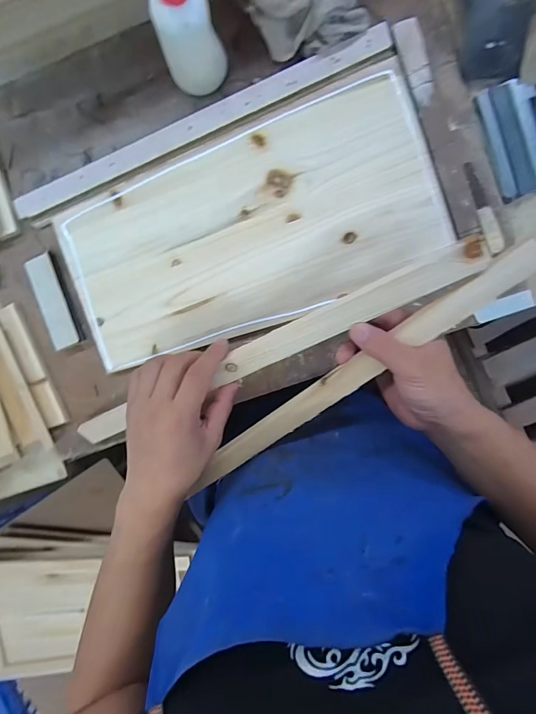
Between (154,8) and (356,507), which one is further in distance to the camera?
(154,8)

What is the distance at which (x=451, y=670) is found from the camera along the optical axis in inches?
6.62

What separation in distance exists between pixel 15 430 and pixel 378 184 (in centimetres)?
52.1

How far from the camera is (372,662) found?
0.192 m

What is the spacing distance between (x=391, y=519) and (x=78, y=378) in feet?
1.253

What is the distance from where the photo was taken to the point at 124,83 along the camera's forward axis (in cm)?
42.1

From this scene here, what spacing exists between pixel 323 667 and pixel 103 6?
2.227 feet

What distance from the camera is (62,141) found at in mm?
428

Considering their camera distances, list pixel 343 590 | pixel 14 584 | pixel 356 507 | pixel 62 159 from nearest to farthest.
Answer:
pixel 343 590, pixel 356 507, pixel 62 159, pixel 14 584

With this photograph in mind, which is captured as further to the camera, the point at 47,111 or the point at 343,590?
the point at 47,111

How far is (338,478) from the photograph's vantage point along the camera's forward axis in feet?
1.058

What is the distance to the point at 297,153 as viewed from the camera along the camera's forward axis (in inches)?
15.86

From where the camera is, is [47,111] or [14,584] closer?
[47,111]

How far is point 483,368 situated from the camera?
3.288ft

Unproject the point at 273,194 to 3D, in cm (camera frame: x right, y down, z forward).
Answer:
(0.6, -18.4, 40.6)

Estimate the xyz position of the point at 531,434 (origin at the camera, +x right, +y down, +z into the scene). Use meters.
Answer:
(0.747, 0.219, 1.024)

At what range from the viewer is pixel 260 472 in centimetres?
35.6

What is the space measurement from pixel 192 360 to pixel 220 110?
28.2cm

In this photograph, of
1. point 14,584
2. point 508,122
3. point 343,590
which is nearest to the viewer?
point 343,590

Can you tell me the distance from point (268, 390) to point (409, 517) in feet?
0.675

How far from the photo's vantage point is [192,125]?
1.310 ft

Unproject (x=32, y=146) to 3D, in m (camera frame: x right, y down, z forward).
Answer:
(-0.282, -0.251, 0.431)

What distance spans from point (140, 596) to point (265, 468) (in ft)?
0.528
